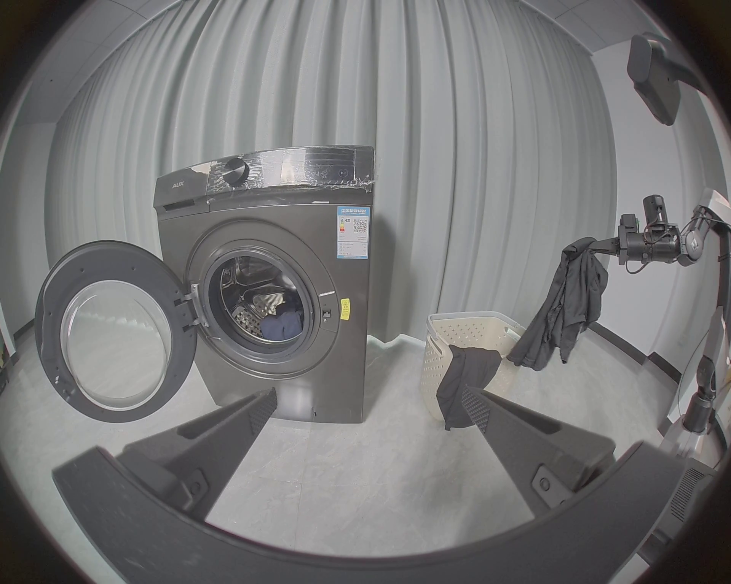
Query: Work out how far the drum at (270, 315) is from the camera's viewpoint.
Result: 72.1 centimeters.
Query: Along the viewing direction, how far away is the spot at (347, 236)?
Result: 40.8 centimeters.
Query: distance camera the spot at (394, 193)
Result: 86.3 centimeters.
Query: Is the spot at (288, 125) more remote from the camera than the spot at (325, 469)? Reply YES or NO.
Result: YES.
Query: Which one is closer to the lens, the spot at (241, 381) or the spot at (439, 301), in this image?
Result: The spot at (241, 381).
